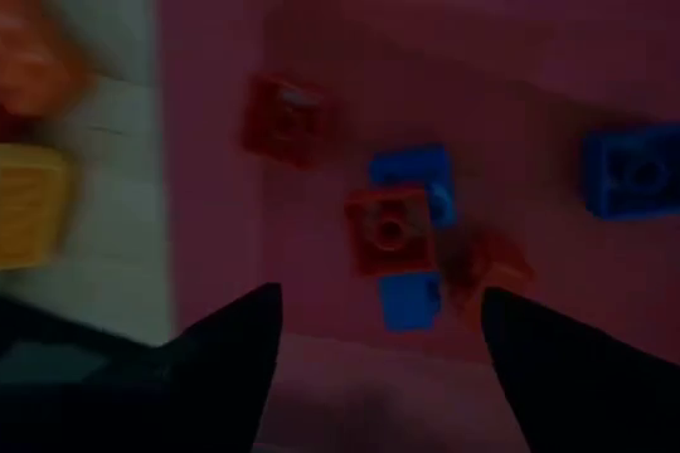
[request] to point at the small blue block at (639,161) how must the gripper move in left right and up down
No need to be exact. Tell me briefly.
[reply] Correction is 101 millimeters right and 25 millimeters up.
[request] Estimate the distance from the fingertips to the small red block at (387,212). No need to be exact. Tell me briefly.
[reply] It measures 53 millimeters.
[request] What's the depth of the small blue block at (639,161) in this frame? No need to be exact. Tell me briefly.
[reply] I'd estimate 155 millimeters.
